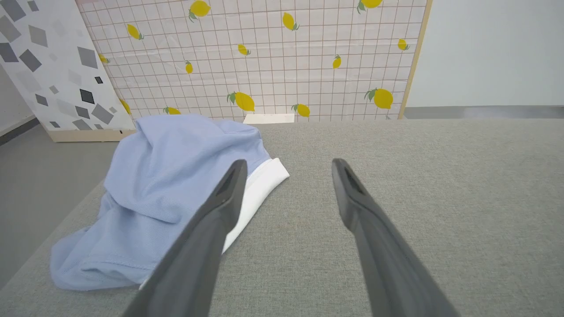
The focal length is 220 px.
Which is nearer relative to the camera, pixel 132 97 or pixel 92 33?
pixel 92 33

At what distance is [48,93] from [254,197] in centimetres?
134.6

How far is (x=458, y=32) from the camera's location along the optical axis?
2.929 feet

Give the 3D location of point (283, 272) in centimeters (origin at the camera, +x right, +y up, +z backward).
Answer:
(0.2, -11.5, -19.8)

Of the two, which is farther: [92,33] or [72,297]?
[92,33]

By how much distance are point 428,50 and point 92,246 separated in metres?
1.247

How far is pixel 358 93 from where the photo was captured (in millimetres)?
888

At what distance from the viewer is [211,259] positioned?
0.067 meters

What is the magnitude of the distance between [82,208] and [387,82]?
0.975 m

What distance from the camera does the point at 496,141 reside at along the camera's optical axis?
0.343 m

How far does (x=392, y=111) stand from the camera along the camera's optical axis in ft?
3.030

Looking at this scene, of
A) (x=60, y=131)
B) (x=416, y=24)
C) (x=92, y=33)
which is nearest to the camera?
(x=416, y=24)

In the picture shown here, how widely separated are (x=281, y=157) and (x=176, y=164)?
0.495ft

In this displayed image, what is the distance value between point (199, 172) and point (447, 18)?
3.794ft

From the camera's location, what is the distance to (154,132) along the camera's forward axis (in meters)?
0.275

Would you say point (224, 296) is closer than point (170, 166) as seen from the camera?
Yes

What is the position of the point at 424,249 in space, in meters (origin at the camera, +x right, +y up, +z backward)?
(0.140, -0.099, -0.204)

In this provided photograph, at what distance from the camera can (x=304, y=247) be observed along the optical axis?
0.216 metres

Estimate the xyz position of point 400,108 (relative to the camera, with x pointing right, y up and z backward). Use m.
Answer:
(0.512, 0.176, -0.913)

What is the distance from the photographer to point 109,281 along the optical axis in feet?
0.554

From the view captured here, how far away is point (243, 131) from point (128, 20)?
0.817 m

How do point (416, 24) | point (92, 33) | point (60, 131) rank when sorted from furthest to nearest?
point (60, 131) > point (92, 33) > point (416, 24)

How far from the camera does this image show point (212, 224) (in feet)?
0.233
